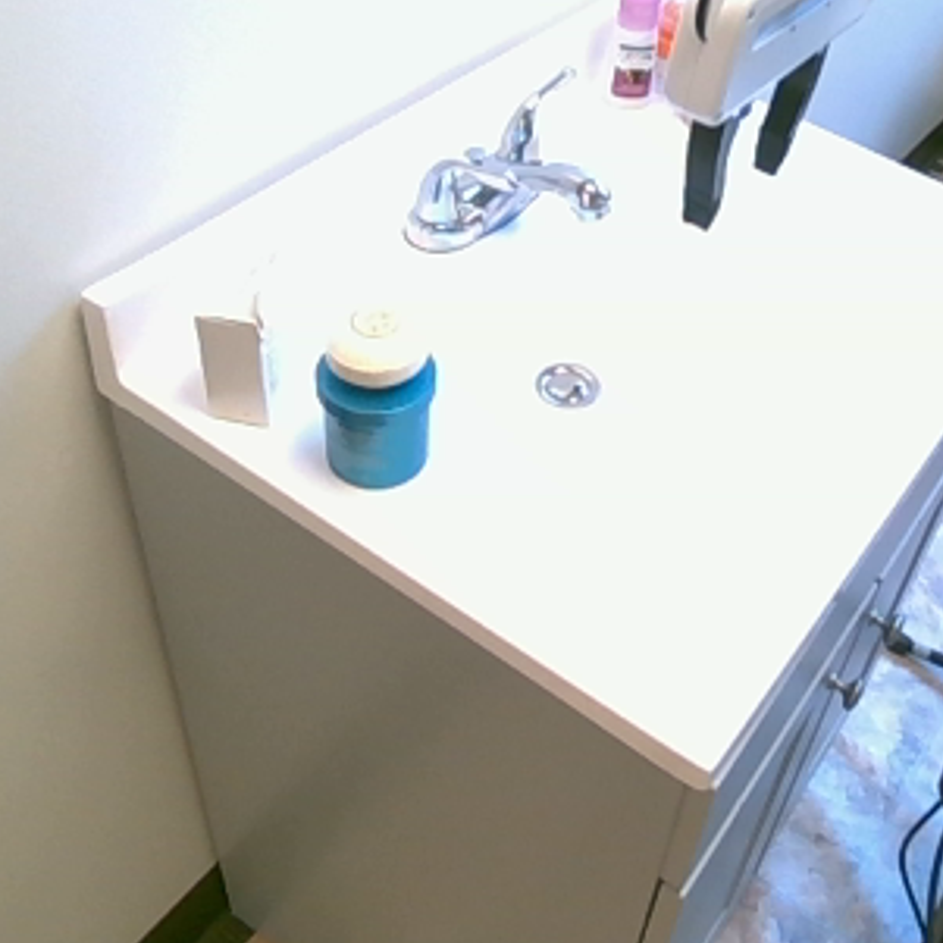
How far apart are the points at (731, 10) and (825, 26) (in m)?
0.128
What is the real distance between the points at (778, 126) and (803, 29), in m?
0.105
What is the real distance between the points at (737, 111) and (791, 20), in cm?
5.8
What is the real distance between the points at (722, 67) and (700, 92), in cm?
1.9
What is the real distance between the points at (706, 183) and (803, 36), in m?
0.102
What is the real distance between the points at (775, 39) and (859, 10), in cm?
12.1
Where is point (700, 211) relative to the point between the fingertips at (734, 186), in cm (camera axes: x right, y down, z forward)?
-2.4, 2.0, -3.7
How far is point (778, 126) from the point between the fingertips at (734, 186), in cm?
5.0
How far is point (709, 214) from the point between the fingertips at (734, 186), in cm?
5.0
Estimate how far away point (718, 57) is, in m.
0.640
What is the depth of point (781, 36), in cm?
68.6
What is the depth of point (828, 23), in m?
0.739
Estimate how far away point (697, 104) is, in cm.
66.0
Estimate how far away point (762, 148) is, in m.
0.823
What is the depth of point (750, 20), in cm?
63.8
